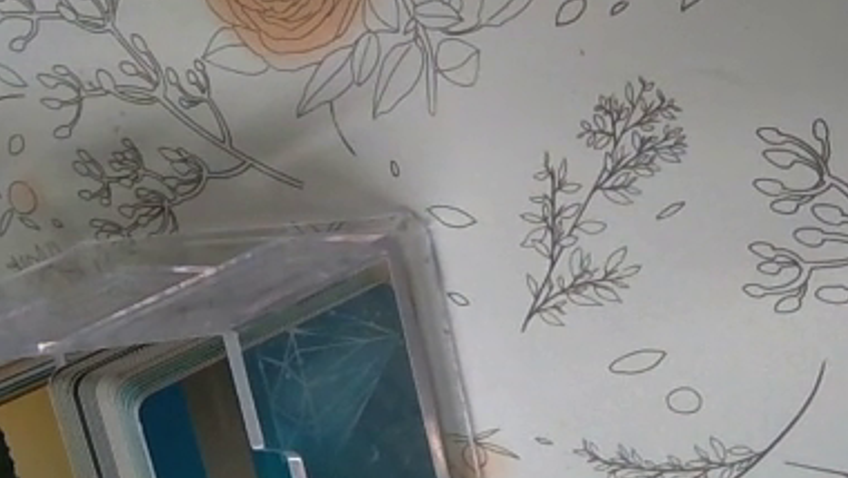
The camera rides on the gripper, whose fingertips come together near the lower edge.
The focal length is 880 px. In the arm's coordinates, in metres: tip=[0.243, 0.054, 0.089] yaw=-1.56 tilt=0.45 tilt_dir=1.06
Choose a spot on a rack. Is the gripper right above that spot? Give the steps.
Rack: pixel (157, 289)
Going straight down, the gripper lands at: (596, 230)
Offset right in the image ≈ -0.090 m
Offset up in the image ≈ -0.018 m
Image right, in the arm's axes = (cos(yaw), sin(yaw)) = (cos(-1.56), sin(-1.56)) = (0.011, -1.000)
Image up, in the arm's axes = (-sin(yaw), cos(yaw)) = (1.000, 0.011)
Move = offset right × image right + offset up × image up = -0.090 × (0.011, -1.000) + (-0.018) × (1.000, 0.011) = (-0.019, 0.090) m
Target = tip + move = (0.243, 0.054) + (-0.019, 0.090) = (0.224, 0.144) m
Distance to move = √((-0.019)² + 0.090²) = 0.092 m
Lined up (within 0.02 m)? 0.092 ≥ 0.02, so no
